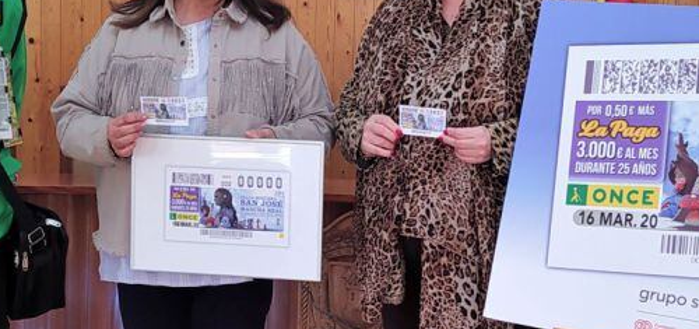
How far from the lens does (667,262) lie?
165cm

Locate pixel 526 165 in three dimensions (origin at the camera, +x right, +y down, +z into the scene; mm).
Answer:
(310, 2, 1774)

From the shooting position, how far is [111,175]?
211 cm

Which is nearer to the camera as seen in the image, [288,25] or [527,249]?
[527,249]

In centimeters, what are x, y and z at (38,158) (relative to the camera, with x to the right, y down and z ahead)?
(-141, -3, 455)

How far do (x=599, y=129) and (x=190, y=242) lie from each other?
817mm

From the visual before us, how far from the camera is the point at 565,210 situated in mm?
1737

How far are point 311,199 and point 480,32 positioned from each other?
18.0 inches

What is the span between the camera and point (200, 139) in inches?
77.9

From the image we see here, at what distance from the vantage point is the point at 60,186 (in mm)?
3443

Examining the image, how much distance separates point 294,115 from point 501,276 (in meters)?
0.61

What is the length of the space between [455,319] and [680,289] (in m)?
0.41

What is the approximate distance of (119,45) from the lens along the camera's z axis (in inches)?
81.6

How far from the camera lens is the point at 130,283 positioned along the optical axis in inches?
81.7

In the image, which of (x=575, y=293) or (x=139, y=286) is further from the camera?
(x=139, y=286)

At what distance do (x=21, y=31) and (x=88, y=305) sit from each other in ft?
5.15

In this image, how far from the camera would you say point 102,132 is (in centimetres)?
200

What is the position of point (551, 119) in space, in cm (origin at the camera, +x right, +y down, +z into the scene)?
(35, -8, 176)

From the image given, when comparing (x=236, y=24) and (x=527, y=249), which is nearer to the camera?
(x=527, y=249)

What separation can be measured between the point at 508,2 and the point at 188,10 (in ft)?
2.20

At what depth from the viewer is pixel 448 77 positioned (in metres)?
1.88
